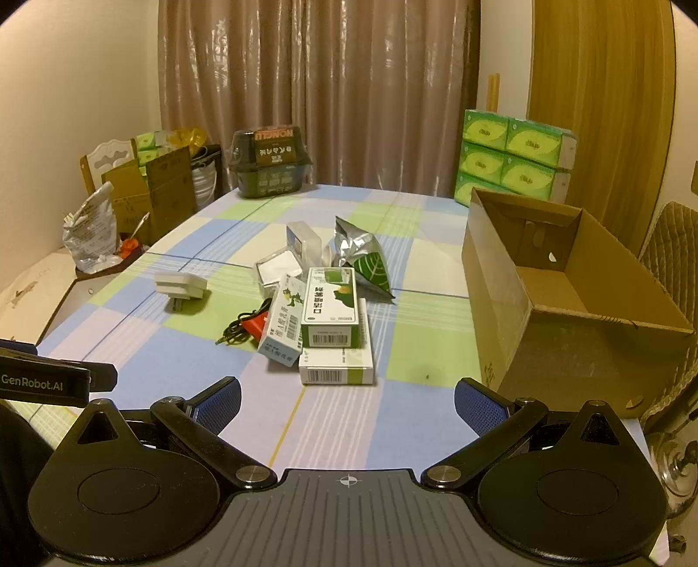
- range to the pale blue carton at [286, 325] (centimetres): 32.8
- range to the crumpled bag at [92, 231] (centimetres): 94.3
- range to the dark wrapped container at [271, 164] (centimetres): 71.0
